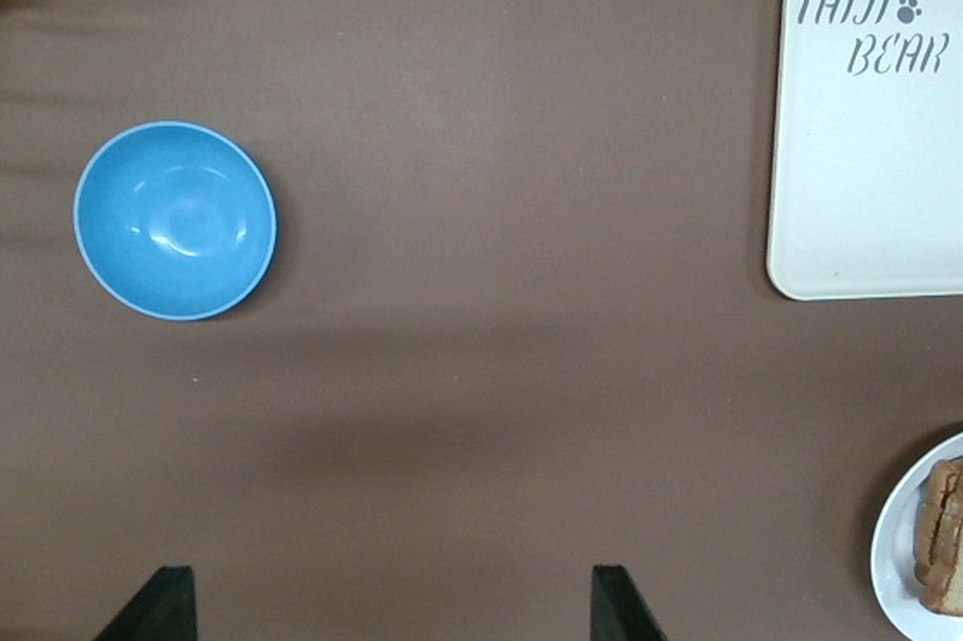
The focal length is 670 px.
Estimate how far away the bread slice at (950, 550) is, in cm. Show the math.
Real size ≈ 13.2 cm
Opposite edges: (950, 462), (950, 614)
Size in the image = 614 - 462 = 152 px
Depth = focal length × real size / size in the image = 670 × 13.2 / 152 = 58.2 cm
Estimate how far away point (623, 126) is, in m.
0.515
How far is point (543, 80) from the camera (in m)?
0.504
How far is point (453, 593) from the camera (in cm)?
57.8
